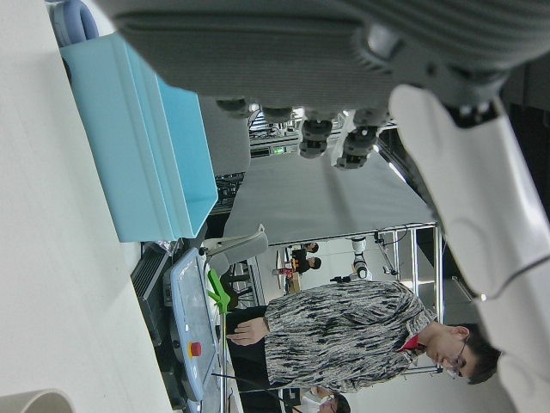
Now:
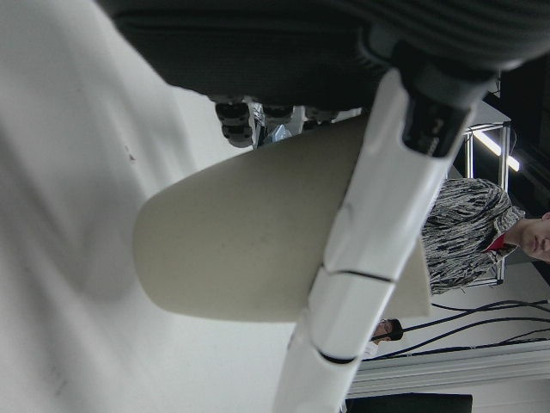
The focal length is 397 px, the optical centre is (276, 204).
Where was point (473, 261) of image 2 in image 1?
[391, 358]
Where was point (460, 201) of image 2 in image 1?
[373, 302]
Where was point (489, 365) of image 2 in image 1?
out of view
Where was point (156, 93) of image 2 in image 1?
[8, 318]
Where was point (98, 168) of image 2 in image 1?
out of view
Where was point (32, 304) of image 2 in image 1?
out of view
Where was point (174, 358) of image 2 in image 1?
out of view
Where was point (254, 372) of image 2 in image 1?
out of view
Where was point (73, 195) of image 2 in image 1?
out of view
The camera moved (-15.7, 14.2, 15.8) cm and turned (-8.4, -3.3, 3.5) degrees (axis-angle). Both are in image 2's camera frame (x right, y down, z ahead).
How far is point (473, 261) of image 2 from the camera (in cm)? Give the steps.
In image 1: (391, 358)
Lens distortion: small
Corrected for the turn = (391, 358) rotated by (8.4, 3.3, -3.5) degrees = (418, 289)
Shift in x = 418 - 473 = -55 px
Pixels from centre = 418 - 276 = 142 px
Depth = (focal length * move right - pixels from centre * move ahead) / shift = (397 * (-15.7) - 142 * 15.8) / (-55) = (-6232.9 - 2243.6) / (-55) = -8476.5 / (-55) = 154.1 cm
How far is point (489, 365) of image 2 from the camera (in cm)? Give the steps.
In image 1: out of view, so can't triangulate
Estimated depth: about 67.6 cm
